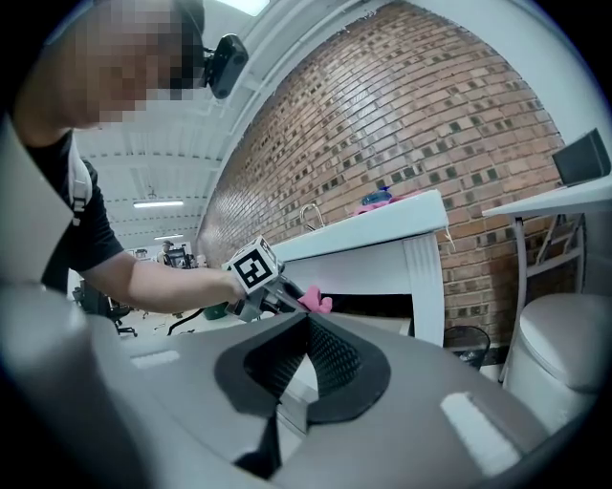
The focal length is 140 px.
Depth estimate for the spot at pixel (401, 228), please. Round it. 18 cm
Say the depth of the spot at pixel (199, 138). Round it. 177 cm
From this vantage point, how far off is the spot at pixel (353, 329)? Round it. 8 cm
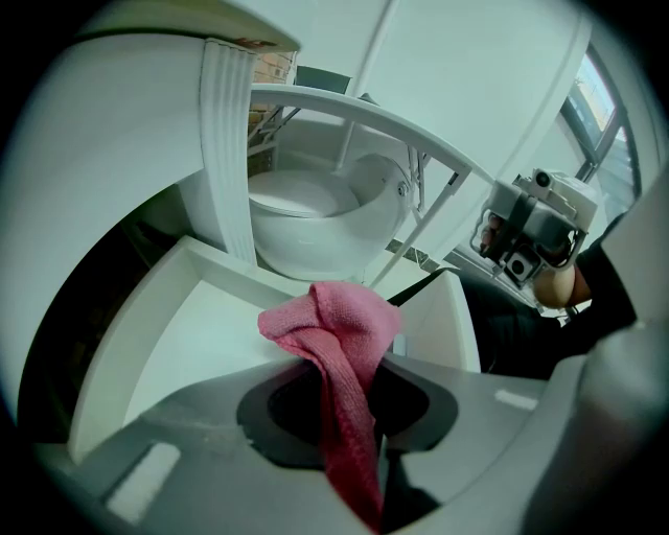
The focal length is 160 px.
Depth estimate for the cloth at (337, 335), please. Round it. 9 cm
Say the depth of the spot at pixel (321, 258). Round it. 59 cm
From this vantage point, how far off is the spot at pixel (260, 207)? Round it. 46 cm
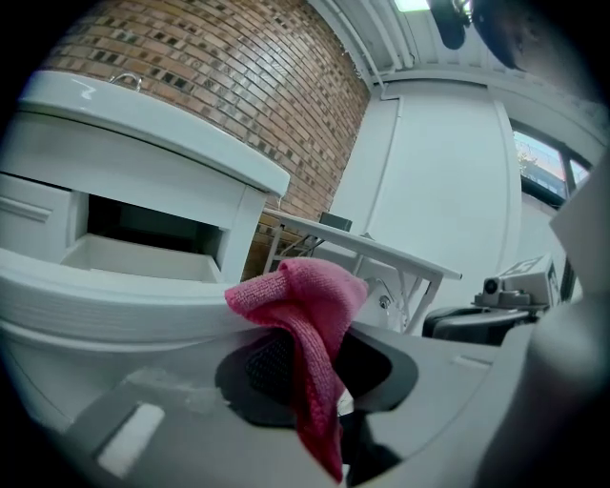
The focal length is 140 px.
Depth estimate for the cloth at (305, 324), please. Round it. 8 cm
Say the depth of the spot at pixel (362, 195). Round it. 107 cm
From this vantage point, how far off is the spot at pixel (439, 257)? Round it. 70 cm
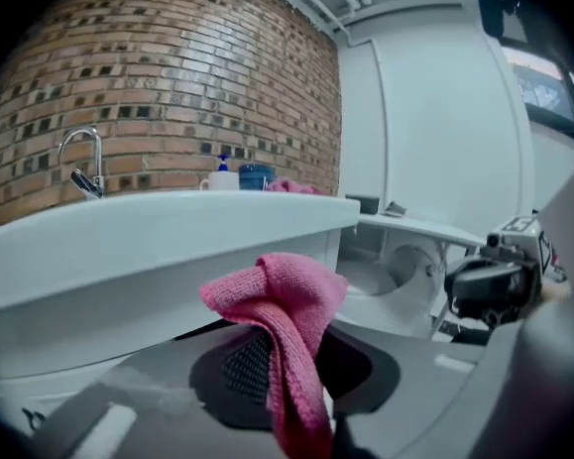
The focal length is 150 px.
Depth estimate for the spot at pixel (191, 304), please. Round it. 12 cm
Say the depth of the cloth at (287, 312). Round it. 8 cm
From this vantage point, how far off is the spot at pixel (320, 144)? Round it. 94 cm
